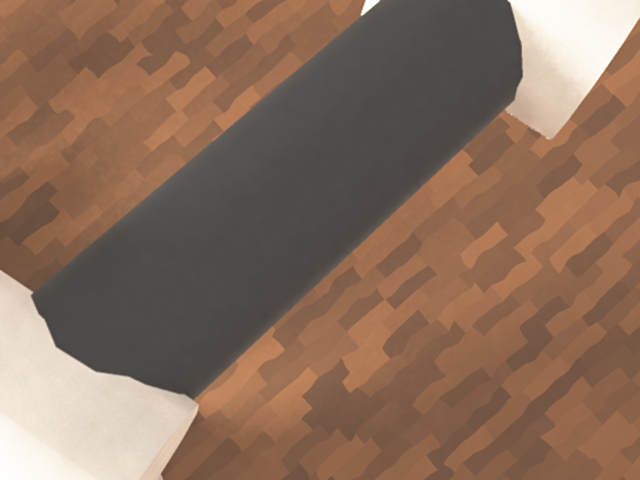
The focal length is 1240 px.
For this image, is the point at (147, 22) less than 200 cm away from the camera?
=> Yes
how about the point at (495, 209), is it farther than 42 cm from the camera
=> Yes
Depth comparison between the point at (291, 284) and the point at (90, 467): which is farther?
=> point at (291, 284)
